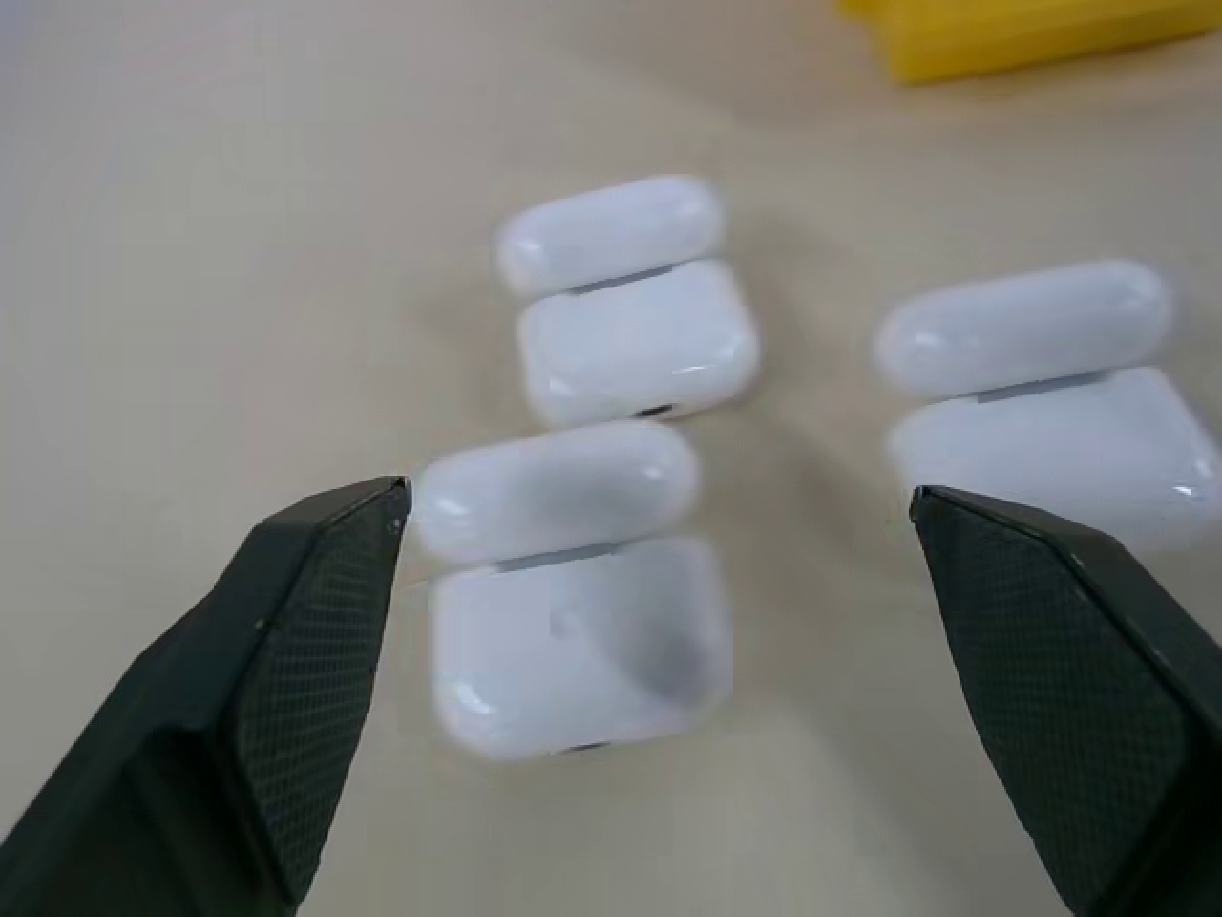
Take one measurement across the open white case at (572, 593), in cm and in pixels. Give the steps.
True span: about 5.4 cm
Opposite edges: (549, 435), (595, 743)
Span in pixels = sqrt((595 - 549)^2 + (743 - 435)^2) = 311 px
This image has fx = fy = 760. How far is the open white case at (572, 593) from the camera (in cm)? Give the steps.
Distance = focal length * true span / span in pixels = 760 * 5.4 / 311 = 13.2 cm
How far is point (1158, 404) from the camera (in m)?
0.122
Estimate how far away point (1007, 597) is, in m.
0.078
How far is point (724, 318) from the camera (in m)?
0.146
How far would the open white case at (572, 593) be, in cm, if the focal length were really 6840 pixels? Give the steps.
Distance = focal length * true span / span in pixels = 6840 * 5.4 / 311 = 118.8 cm
